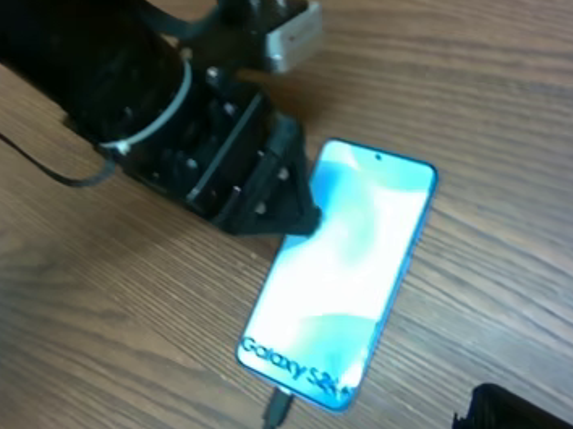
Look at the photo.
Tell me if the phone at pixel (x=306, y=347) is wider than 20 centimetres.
no

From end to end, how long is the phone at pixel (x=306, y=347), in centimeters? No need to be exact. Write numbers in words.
sixteen centimetres

